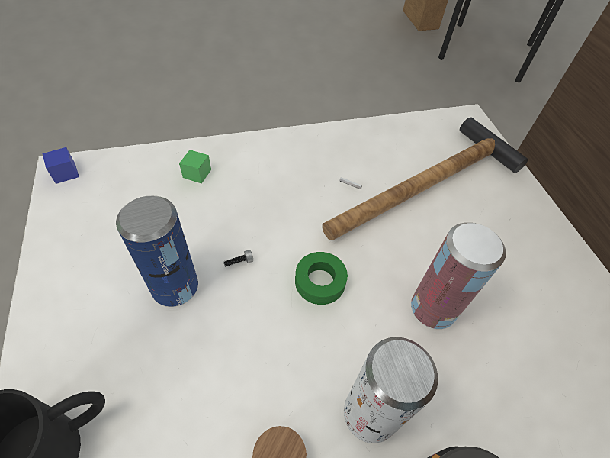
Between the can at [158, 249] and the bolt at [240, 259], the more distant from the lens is the bolt.
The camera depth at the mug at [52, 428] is 13 in.
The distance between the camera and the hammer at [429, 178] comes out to 22 in.
